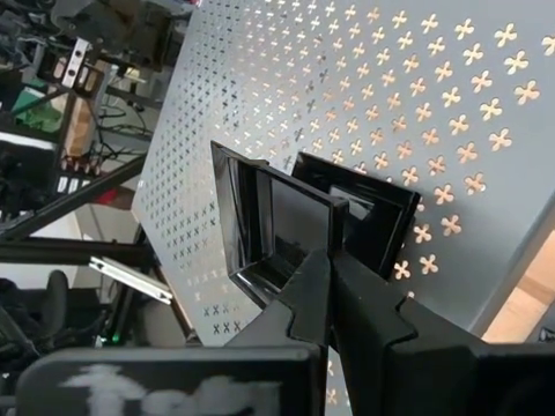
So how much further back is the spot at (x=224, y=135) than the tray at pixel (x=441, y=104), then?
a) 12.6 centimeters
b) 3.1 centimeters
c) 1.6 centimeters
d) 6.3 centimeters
a
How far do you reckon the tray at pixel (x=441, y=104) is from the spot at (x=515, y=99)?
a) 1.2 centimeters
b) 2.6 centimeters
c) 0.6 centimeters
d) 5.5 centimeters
b
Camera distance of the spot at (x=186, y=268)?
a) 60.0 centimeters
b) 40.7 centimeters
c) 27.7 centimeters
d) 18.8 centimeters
c
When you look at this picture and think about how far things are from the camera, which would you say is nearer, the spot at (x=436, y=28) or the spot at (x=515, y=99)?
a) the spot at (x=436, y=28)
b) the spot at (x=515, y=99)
b
